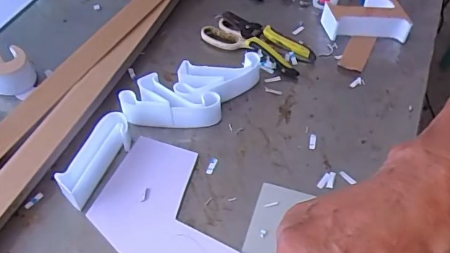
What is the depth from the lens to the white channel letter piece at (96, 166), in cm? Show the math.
Edges: (126, 119), (63, 195)
Real size parallel to the image plane ≈ 12.5 cm
Size in the image = √((126 - 63)² + (195 - 119)²) = 99 px
Focal length ≈ 440 px
Distance from the camera = focal length · real size / size in the image = 440 · 12.5 / 99 = 55.6 cm
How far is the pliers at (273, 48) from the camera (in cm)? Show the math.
Edges: (223, 12), (312, 63)
Real size parallel to the image plane ≈ 17.1 cm
Size in the image = √((312 - 223)² + (63 - 12)²) = 103 px
Distance from the camera = focal length · real size / size in the image = 440 · 17.1 / 103 = 73.0 cm
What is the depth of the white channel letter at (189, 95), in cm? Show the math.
Edges: (118, 98), (258, 81)
Real size parallel to the image plane ≈ 20.5 cm
Size in the image = √((258 - 118)² + (98 - 81)²) = 141 px
Distance from the camera = focal length · real size / size in the image = 440 · 20.5 / 141 = 64.0 cm
